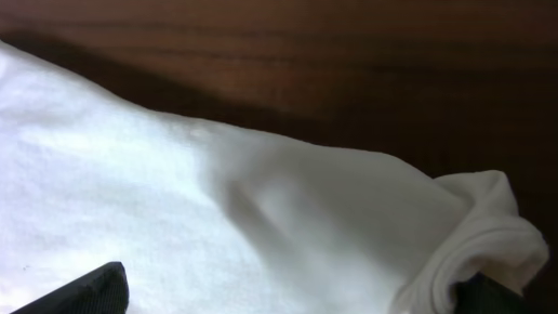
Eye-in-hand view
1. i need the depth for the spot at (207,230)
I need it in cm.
approx. 13.2 cm
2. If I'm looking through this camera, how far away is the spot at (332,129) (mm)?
approx. 128 mm
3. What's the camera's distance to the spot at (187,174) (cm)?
approx. 13.4 cm
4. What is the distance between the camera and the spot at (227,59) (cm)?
approx. 14.5 cm
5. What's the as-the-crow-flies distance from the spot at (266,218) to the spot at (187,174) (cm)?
approx. 3.6 cm
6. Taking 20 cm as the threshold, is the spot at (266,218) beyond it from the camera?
no
